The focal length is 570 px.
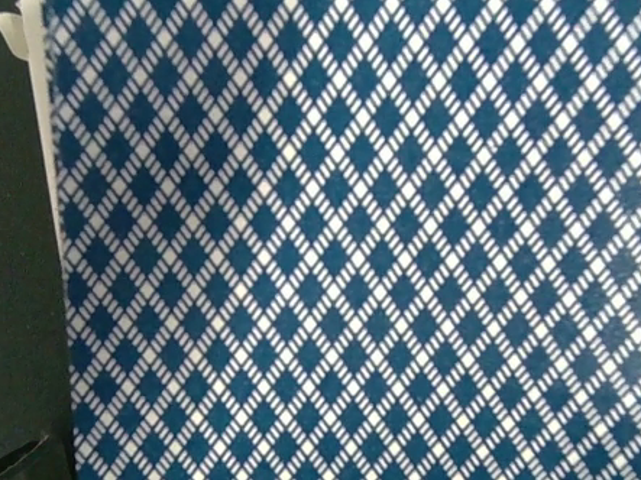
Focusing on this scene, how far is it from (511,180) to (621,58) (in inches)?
0.64

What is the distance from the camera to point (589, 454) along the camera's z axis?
65 millimetres

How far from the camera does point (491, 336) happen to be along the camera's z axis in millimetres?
64

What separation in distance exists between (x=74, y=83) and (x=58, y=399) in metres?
0.055

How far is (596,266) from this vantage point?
6.3 cm

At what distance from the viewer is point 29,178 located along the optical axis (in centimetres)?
8.6

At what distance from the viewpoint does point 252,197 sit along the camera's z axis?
0.205 feet

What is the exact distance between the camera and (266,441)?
0.066m

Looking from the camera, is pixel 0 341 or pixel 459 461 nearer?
pixel 459 461

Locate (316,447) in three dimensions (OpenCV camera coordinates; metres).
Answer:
(-0.001, 0.025, 0.066)

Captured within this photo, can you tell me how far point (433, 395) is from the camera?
6.5 cm

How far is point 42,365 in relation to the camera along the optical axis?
0.294 ft

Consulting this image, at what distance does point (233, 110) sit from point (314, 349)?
1.09 inches

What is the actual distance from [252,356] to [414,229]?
2.3 cm

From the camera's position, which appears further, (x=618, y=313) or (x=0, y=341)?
(x=0, y=341)

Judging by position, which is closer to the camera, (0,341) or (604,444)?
(604,444)

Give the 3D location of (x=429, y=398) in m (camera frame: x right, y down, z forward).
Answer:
(0.013, 0.018, 0.065)

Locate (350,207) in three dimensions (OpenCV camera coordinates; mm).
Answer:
(3, -3, 62)

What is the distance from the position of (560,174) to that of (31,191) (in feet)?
0.244

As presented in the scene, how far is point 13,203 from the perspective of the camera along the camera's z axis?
3.41 inches
